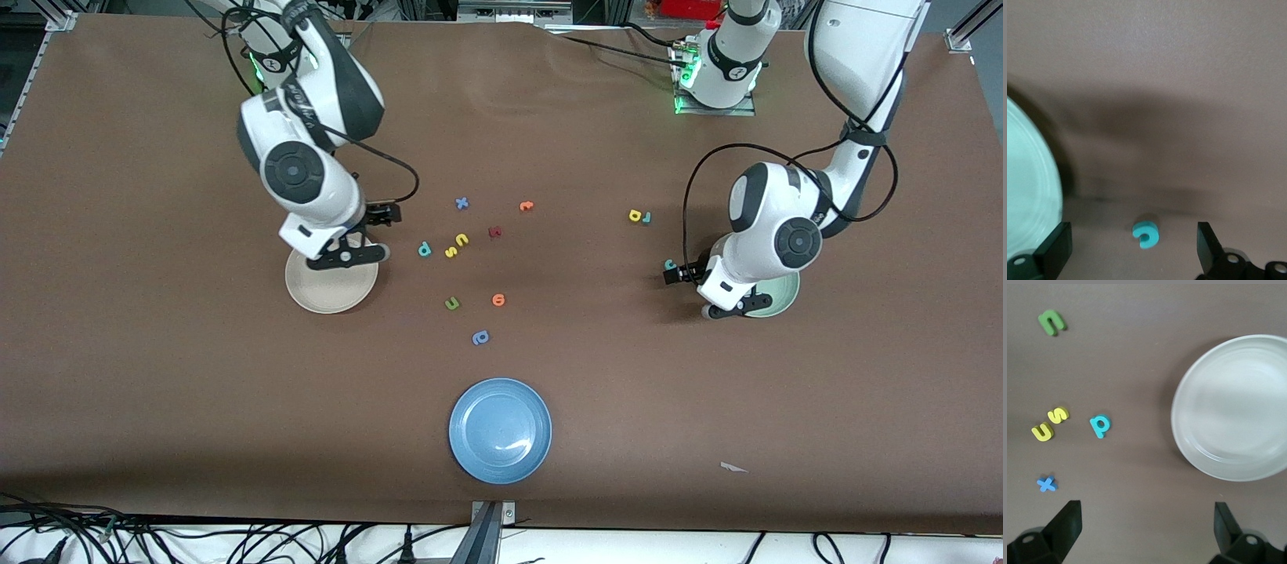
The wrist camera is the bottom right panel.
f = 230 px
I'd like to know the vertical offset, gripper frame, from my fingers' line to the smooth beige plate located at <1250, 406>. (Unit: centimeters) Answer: Approximately 6.7cm up.
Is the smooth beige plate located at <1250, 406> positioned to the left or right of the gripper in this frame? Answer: Right!
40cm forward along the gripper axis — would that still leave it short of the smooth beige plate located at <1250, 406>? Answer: no
